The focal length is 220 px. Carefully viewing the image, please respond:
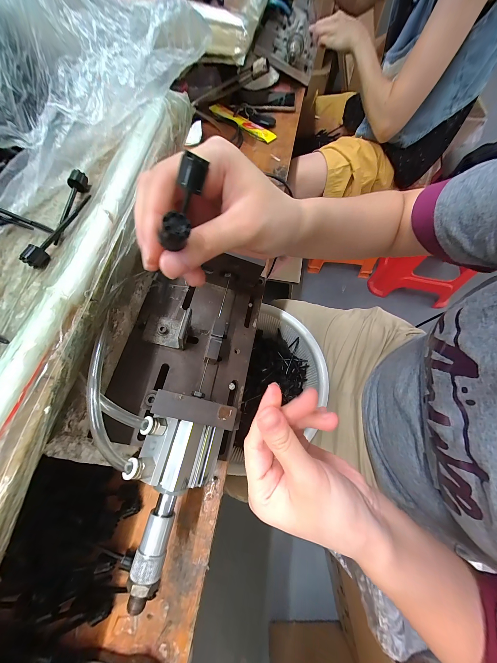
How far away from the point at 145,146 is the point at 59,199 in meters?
0.109

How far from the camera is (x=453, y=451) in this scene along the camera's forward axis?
7.79 inches

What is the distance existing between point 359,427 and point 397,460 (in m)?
0.086

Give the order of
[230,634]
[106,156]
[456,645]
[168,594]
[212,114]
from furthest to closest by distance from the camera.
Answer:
[230,634] → [212,114] → [106,156] → [168,594] → [456,645]

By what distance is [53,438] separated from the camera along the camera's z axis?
0.723ft

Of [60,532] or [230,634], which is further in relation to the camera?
[230,634]

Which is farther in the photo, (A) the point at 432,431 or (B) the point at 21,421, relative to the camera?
(A) the point at 432,431

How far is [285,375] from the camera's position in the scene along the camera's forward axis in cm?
51.8

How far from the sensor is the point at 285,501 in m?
0.143

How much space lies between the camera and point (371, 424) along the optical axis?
13.40 inches

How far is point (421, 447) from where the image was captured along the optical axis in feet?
0.829

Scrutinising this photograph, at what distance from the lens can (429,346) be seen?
10.02 inches

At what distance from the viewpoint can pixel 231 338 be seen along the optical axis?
0.290m

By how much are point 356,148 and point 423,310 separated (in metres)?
0.912

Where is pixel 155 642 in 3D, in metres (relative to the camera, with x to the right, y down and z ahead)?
(-0.087, 0.291, 0.205)

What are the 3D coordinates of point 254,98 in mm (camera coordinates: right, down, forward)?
(18, -701, 660)

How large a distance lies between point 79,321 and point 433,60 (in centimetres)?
85.2

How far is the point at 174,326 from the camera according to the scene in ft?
0.883

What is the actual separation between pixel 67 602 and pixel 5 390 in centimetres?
23.7

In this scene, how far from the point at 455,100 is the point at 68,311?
933mm

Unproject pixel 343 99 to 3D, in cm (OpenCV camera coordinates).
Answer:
(37.9, -92.7, 87.6)

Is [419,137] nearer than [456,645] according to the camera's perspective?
No

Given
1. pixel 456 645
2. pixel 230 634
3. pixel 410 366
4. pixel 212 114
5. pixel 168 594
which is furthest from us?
pixel 230 634
